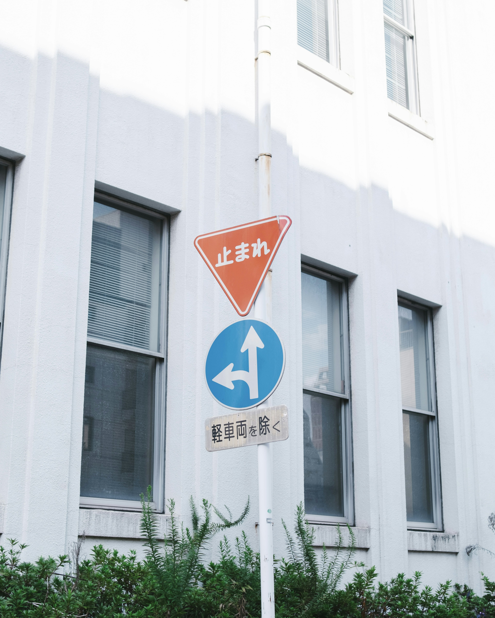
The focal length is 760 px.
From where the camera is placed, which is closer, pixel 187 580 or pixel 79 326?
pixel 187 580

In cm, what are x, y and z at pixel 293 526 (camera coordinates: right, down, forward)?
(42, 198, 692)

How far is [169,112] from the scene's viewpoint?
7016mm

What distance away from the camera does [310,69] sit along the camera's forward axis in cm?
872

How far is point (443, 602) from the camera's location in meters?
7.14

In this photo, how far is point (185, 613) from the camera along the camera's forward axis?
4988 millimetres

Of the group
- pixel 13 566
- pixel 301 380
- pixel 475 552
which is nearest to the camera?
pixel 13 566

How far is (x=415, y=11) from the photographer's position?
1081 cm

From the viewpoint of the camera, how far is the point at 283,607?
5.35m

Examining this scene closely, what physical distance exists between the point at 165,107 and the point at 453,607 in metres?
5.24

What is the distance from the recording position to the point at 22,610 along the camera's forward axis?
4.50 metres

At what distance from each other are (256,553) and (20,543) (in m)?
2.13

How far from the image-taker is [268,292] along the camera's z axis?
6.35m

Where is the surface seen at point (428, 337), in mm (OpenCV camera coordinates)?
(2302, 361, 9719)

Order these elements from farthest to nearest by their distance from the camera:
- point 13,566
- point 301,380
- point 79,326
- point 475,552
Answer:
point 475,552 > point 301,380 > point 79,326 > point 13,566

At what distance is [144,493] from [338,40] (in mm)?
6144

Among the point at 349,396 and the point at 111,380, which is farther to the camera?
the point at 349,396

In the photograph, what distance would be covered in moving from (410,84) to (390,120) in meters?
1.14

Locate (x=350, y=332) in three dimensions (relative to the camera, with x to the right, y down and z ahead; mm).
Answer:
(1154, 262, 8570)

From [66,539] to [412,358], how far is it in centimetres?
536

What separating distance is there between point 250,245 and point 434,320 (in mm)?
5705

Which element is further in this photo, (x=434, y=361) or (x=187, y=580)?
(x=434, y=361)

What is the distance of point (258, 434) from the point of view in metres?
4.16
